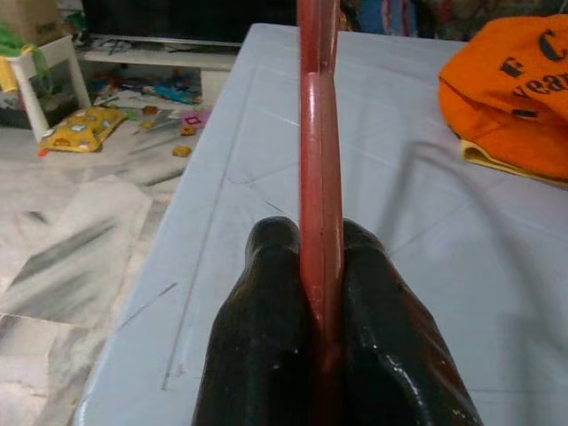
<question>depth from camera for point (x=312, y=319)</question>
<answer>66 mm</answer>
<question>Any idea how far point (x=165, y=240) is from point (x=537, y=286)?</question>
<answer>216 mm</answer>
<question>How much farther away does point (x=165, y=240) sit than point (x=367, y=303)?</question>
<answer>152 mm</answer>
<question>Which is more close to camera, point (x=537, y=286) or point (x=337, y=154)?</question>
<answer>point (x=337, y=154)</answer>
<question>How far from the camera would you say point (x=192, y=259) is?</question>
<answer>202 mm</answer>
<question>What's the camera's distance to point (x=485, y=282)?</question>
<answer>206 mm</answer>
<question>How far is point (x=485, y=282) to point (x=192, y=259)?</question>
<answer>167 mm</answer>
